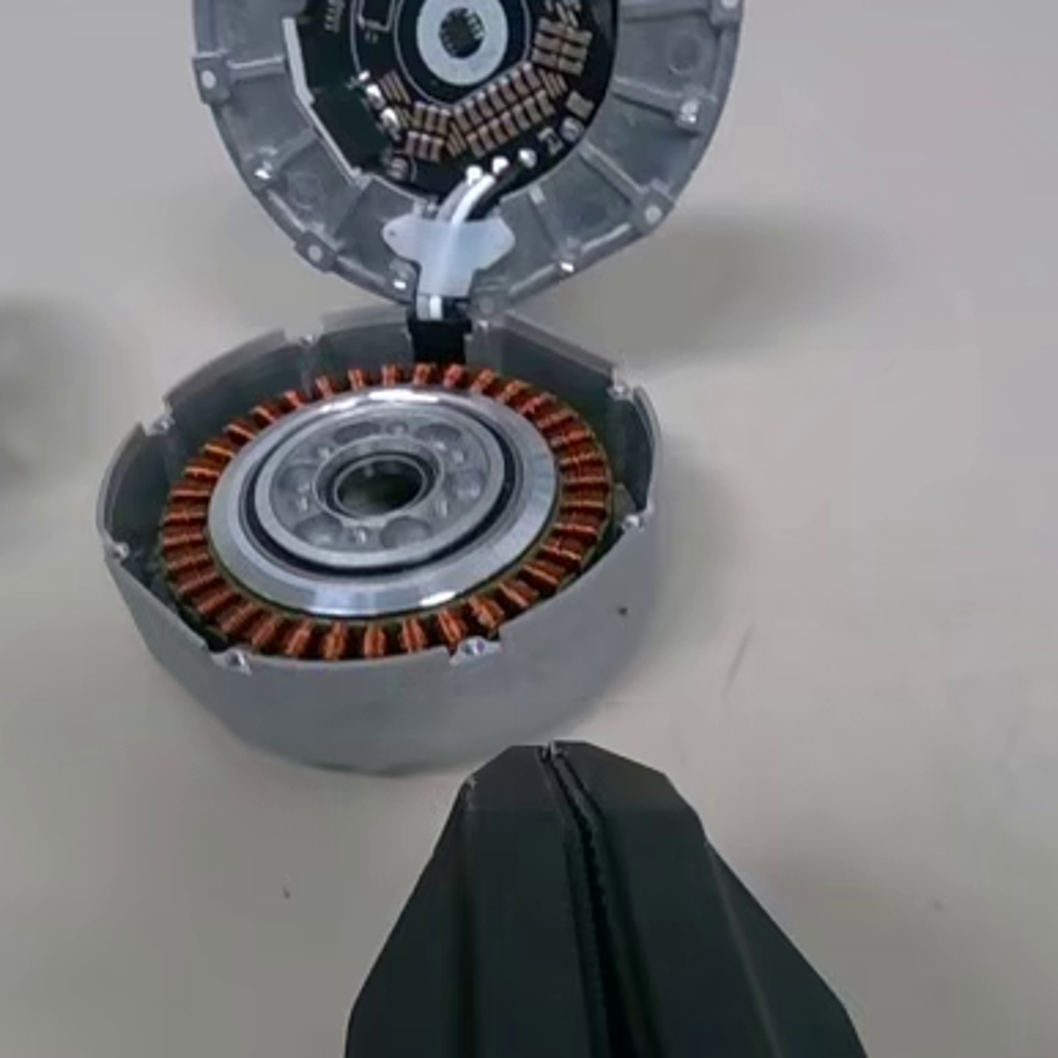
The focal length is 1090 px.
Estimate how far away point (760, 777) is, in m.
0.165
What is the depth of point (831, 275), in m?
0.246
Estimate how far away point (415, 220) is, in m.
0.201
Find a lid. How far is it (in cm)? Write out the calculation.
Location: (445, 152)
Edges: (237, 158), (700, 158)
Span in the image = 700 − 237 = 463 px
True span ≈ 8.3 cm
Depth = focal length × true span ÷ span in the image = 1090 × 8.3 ÷ 463 = 19.5 cm
